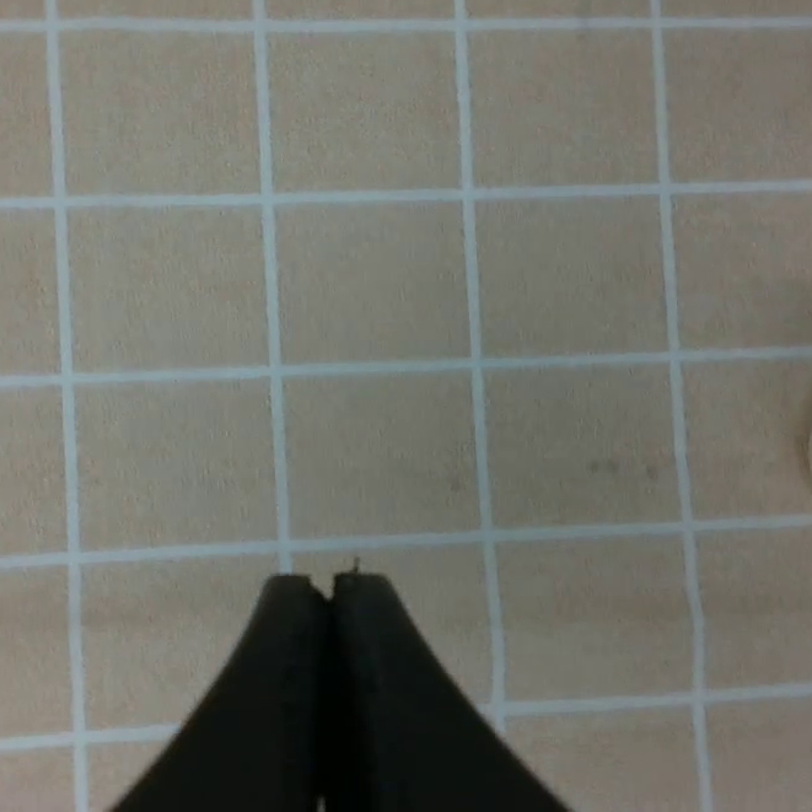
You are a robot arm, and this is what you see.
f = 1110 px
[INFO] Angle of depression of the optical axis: 79 degrees
